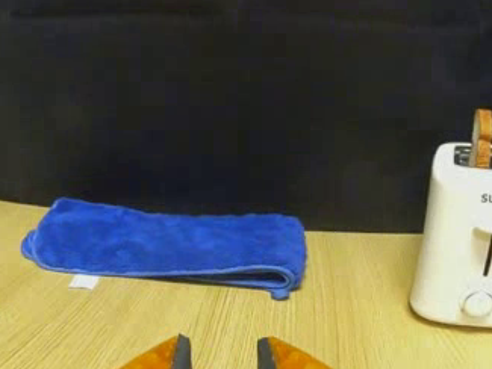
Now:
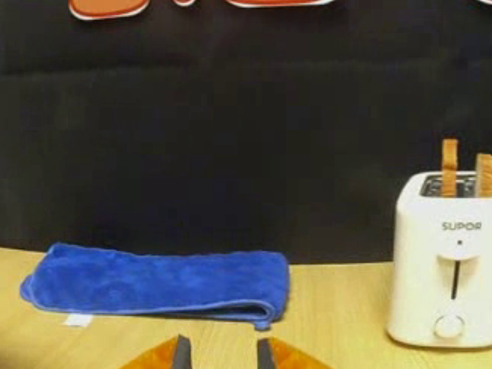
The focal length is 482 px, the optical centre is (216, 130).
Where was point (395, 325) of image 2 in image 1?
[421, 301]
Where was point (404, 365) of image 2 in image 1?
[429, 343]
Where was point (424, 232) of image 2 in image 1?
[461, 202]
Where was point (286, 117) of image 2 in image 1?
[315, 76]
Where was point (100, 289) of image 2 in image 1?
[108, 249]
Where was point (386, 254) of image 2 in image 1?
[413, 225]
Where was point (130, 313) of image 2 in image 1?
[140, 276]
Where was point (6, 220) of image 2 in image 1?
[8, 171]
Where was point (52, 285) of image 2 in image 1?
[56, 242]
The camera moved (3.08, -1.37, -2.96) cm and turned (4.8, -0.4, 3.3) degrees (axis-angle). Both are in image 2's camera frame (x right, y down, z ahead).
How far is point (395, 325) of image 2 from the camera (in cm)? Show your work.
In image 1: (421, 301)
Lens distortion: too large to triangulate
Depth by eye ≈ 40.9 cm
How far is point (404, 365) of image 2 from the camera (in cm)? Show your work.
In image 1: (429, 343)
Lens distortion: too large to triangulate
Depth by eye ≈ 36.8 cm
